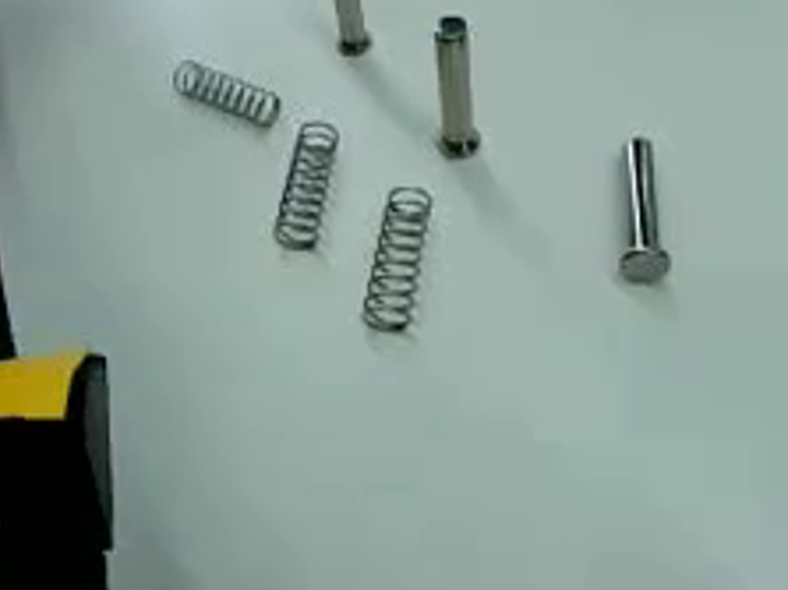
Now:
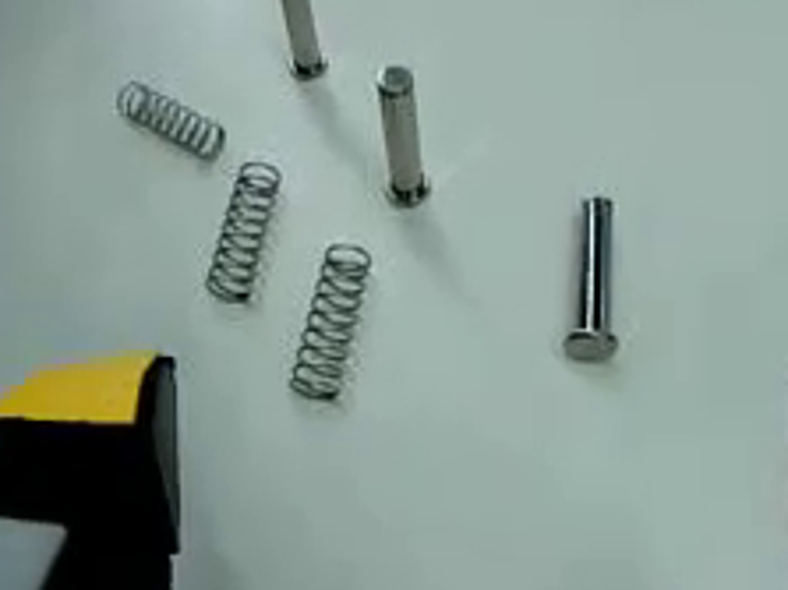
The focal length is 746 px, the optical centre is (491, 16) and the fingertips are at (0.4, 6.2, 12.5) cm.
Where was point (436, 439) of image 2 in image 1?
[503, 361]
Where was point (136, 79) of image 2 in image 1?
[189, 58]
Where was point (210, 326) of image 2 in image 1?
[277, 272]
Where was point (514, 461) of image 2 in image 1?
[578, 377]
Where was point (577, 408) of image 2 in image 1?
[632, 329]
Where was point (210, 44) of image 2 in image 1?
[258, 24]
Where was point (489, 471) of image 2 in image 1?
[555, 388]
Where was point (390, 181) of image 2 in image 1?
[442, 135]
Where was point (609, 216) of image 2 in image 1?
[650, 154]
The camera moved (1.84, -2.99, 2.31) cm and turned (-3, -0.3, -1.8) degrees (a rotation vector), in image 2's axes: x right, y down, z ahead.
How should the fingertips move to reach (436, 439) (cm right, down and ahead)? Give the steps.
In image 1: (503, 361)
Lens distortion: too large to triangulate
Depth ≈ 19.5 cm
Right of the camera ≈ -1.6 cm
Down from the camera ≈ 12.5 cm
From the fingertips = (right, down, depth) − fingertips = (-1.6, 12.5, 19.5) − (0.4, 6.2, 12.5) = (-2.0, 6.3, 7.0) cm
Is that point where the fingertips would close? no
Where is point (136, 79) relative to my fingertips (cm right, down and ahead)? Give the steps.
In image 1: (189, 58)
Lens distortion: noticeable, but triangulation still works here
With the camera's turn undone = (189, 58) rotated by (3, 0.3, 1.8) degrees = (193, 9)
Shift in y = 9 − 79 = -70 px
Pixels from centre = 9 − 16 = -7 px
Depth = (focal length × move down − pixels from centre × move ahead) / shift = (746 × (-2.99) − (-7) × 2.31) / (-70) = (-2230.54 − (-16.17)) / (-70) = -2214.37 / (-70) = 31.6 cm
Right of the camera ≈ -16.4 cm
Down from the camera ≈ 2.9 cm
From the fingertips = (right, down, depth) − fingertips = (-16.4, 2.9, 31.6) − (0.4, 6.2, 12.5) = (-16.8, -3.3, 19.1) cm
Is that point where the fingertips would close? no
